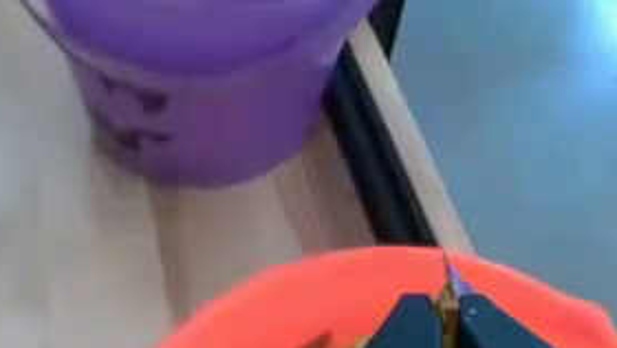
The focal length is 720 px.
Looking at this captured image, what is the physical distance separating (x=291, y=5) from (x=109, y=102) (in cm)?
9.5

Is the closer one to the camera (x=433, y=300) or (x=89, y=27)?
(x=433, y=300)

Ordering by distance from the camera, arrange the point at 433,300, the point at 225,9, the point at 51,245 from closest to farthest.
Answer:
1. the point at 433,300
2. the point at 225,9
3. the point at 51,245

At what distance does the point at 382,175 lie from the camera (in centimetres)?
33.5

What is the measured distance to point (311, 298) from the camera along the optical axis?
0.188 meters

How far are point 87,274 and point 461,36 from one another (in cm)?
166.5

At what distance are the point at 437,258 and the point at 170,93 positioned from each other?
13.6cm

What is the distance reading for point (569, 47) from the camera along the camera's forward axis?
186.5 cm

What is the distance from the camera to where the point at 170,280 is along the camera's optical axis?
1.003 feet

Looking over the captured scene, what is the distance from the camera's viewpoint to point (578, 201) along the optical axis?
1523 mm

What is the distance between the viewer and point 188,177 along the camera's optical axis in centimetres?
33.2

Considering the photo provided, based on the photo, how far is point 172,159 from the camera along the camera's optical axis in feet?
1.053

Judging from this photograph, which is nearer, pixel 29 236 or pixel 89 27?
pixel 89 27

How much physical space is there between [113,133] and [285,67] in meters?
0.090

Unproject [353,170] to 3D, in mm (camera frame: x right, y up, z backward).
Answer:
(23, 1, -352)

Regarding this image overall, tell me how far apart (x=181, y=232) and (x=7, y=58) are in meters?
0.135

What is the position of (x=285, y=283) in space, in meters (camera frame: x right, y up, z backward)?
(-0.005, -0.027, -0.178)

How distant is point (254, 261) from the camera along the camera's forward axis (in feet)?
1.040

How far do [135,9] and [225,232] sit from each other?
0.373 feet

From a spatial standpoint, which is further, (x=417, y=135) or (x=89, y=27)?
(x=417, y=135)

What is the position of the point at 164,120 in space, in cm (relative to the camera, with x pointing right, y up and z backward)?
(-5.7, 2.1, -29.6)

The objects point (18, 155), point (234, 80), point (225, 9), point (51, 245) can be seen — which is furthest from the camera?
point (18, 155)

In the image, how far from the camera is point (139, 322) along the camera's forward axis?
29.2 cm
